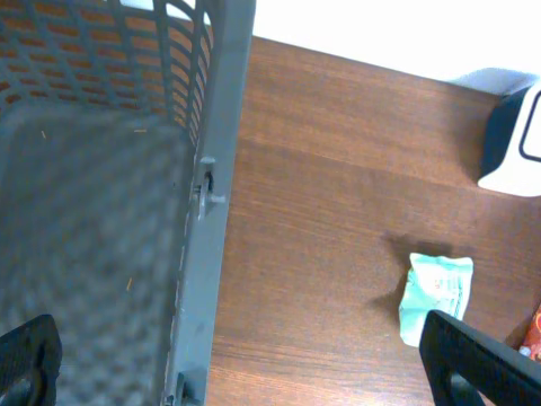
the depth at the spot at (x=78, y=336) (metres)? 0.394
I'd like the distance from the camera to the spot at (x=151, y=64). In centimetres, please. 33.2
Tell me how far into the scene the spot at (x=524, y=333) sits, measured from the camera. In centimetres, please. 49.1
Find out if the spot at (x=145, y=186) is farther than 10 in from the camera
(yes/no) Yes
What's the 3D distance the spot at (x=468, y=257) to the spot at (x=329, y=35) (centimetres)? 34.5
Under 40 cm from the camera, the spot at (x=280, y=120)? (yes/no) No
